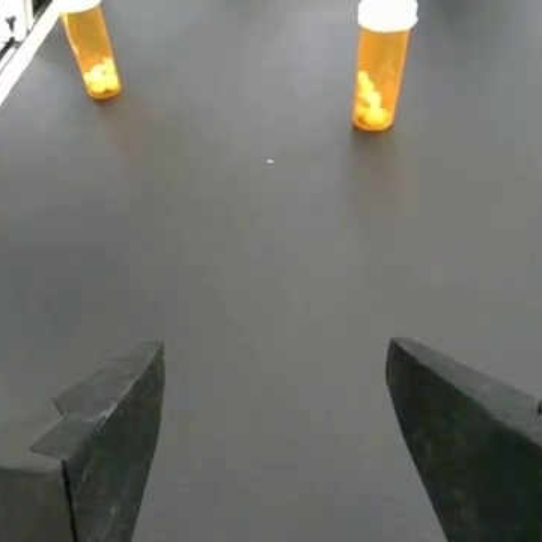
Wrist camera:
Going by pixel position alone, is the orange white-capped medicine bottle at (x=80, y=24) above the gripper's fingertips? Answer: Yes.
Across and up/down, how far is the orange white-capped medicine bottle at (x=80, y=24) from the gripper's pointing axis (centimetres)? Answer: 9.6 centimetres left; 9.2 centimetres up.
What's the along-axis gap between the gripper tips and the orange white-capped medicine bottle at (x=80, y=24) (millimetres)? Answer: 218 millimetres.
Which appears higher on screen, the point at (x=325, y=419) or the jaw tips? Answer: The jaw tips.
